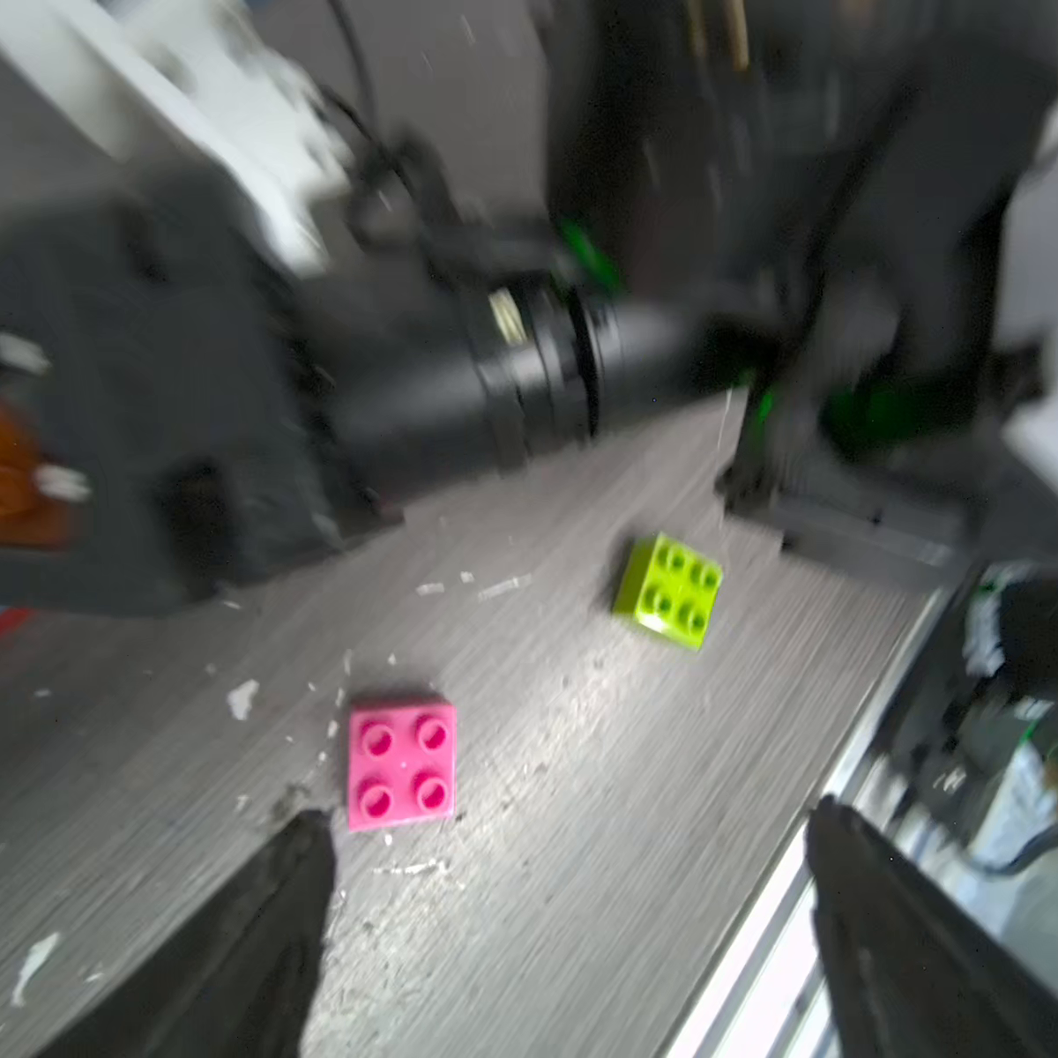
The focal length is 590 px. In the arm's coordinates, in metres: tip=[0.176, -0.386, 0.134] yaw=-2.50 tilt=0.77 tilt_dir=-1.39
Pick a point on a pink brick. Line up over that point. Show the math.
Pink brick: at (400, 765)
Going straight down, the gripper lands at: (440, 747)
Offset right in the image ≈ -0.012 m
Offset up in the image ≈ -0.004 m
Image right, in the arm's axes = (cos(yaw), sin(yaw)) = (cos(-2.50), sin(-2.50)) = (-0.801, -0.598)
Image up, in the arm's axes = (-sin(yaw), cos(yaw)) = (0.598, -0.801)
Move = offset right × image right + offset up × image up = -0.012 × (-0.801, -0.598) + (-0.004) × (0.598, -0.801) = (0.007, 0.010) m
New position = tip + move = (0.176, -0.386) + (0.007, 0.010) = (0.183, -0.376) m
Length of the move = √(0.007² + 0.010²) = 0.012 m
Lined up before moving (within 0.02 m)? 0.012 < 0.02, so yes
